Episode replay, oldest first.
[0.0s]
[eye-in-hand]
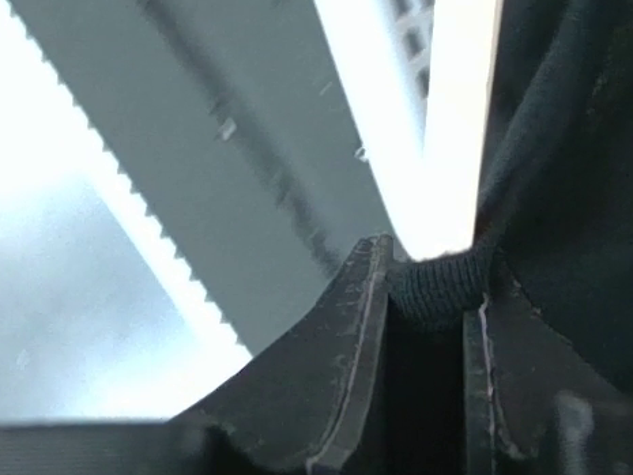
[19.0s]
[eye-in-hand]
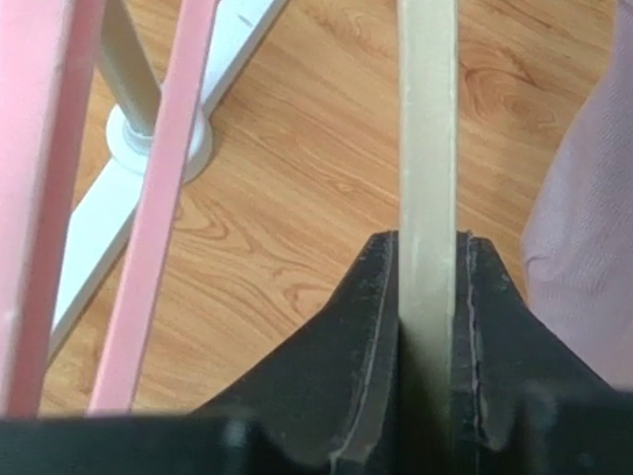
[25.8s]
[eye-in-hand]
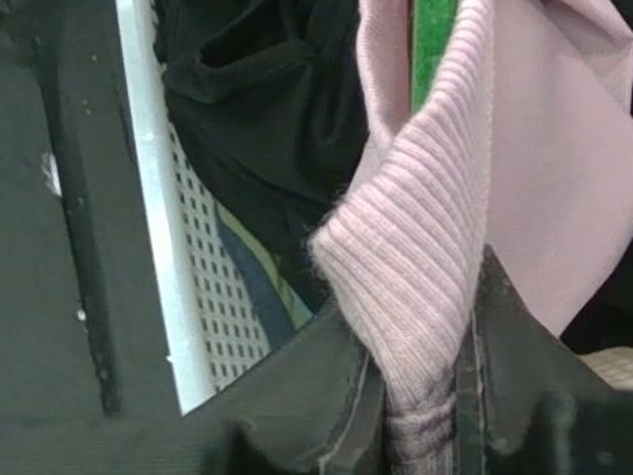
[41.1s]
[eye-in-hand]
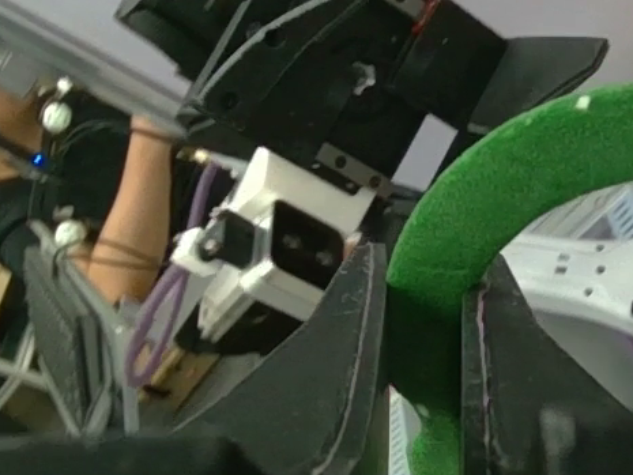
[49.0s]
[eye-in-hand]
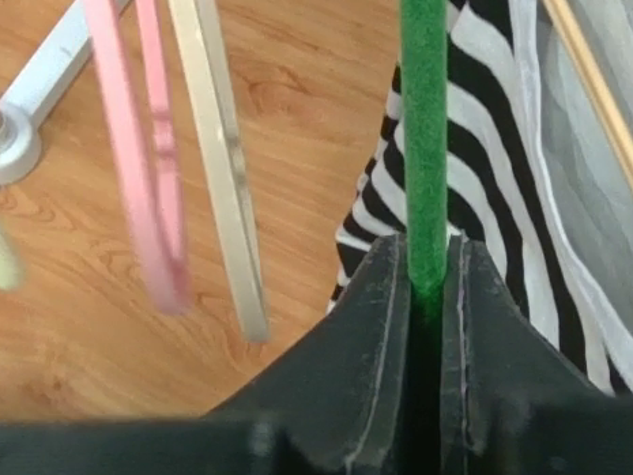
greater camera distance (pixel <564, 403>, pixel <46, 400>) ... Pixel <46, 400>
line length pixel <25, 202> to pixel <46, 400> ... 150 mm
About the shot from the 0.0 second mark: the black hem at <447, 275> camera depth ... 117 mm
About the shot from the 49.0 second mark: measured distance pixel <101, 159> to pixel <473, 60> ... 398 mm
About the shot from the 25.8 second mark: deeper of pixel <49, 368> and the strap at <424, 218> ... Pixel <49, 368>
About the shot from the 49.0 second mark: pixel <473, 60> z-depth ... 365 mm
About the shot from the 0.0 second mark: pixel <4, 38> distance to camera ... 373 mm
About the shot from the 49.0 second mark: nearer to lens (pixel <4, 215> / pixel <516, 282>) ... Pixel <516, 282>
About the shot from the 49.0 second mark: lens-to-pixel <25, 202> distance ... 676 mm
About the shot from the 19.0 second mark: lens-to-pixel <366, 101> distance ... 550 mm
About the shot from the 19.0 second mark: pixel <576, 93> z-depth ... 548 mm
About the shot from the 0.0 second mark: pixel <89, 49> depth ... 358 mm
